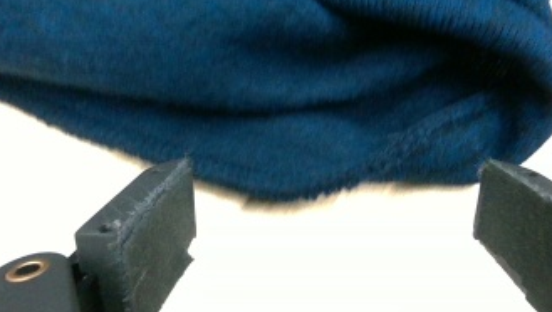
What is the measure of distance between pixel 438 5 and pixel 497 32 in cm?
2.0

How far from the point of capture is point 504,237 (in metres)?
0.081

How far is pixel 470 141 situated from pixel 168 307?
0.111 meters

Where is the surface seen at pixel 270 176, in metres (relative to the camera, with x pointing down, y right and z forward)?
(0.007, -0.001, 0.124)

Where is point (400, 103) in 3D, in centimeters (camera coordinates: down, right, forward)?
(-1.9, 4.4, 12.6)

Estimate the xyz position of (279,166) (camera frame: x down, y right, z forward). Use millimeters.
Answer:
(4, 1, 124)

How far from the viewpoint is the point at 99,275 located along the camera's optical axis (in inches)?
2.63

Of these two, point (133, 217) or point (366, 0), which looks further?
point (366, 0)

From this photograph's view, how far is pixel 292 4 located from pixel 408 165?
6.5 cm

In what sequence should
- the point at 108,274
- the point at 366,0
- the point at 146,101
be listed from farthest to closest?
the point at 146,101
the point at 366,0
the point at 108,274

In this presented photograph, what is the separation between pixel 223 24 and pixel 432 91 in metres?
0.074

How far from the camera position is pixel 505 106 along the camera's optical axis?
122 millimetres

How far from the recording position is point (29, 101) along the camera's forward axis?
0.136m

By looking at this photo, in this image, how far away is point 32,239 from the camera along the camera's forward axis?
0.392ft

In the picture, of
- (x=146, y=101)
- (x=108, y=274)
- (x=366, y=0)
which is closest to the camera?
(x=108, y=274)

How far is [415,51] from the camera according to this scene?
0.118 meters

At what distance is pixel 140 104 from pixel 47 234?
5.0 cm

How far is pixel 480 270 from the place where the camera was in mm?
117

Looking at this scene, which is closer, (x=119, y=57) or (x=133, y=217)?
(x=133, y=217)

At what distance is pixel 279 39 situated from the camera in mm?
114

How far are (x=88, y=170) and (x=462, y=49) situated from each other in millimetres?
134

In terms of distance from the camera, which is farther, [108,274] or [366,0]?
[366,0]

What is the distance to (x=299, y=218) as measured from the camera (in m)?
0.124
